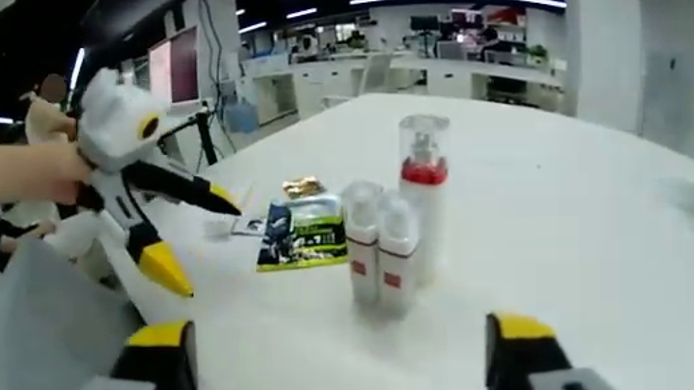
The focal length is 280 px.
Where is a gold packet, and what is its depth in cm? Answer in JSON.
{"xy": [303, 187], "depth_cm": 49.2}
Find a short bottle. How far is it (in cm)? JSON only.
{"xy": [398, 218], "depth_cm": 20.1}
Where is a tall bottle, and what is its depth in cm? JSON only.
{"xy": [425, 170], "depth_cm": 21.9}
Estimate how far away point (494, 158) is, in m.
0.51
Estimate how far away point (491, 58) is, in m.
2.87
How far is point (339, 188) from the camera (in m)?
0.47
